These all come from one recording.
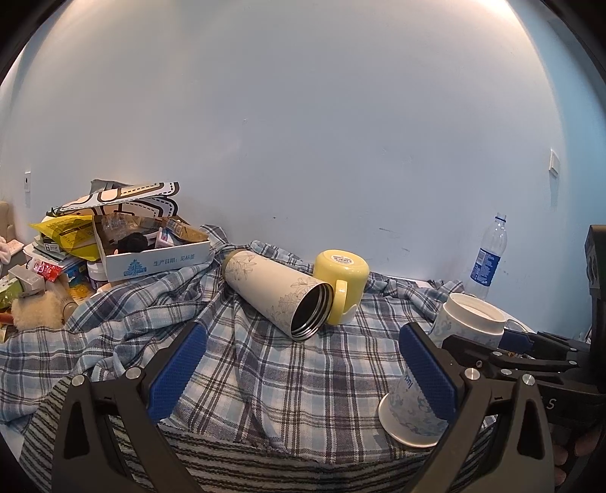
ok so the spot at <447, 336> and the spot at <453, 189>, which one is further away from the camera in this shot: the spot at <453, 189>
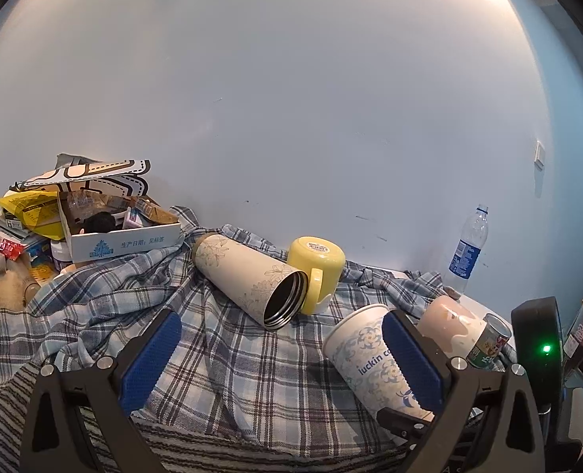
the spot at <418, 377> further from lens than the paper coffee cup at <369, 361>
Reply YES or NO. NO
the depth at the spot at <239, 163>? 47.0 centimeters
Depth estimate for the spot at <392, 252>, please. 56.8 centimeters
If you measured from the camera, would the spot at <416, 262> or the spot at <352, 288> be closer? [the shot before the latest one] the spot at <352, 288>
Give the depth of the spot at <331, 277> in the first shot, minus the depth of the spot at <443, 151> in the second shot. -17.0 centimeters
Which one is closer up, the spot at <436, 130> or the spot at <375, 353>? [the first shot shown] the spot at <375, 353>
